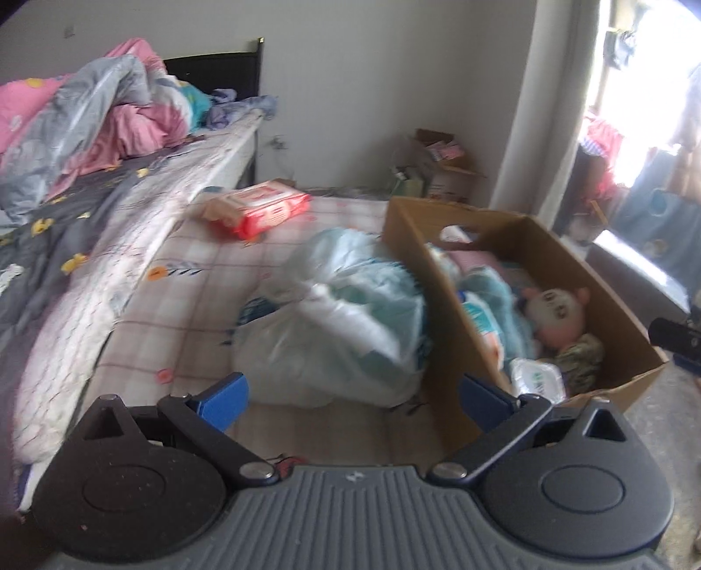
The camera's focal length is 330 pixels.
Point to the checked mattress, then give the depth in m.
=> (205, 280), 0.44 m
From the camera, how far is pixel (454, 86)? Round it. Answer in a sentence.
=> It's 1.71 m away.
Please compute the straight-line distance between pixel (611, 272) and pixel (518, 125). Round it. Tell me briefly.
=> Around 0.88 m.
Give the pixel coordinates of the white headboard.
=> I can't answer that: there isn't a white headboard in the photo.
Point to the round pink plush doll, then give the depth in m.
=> (554, 314), 0.39 m
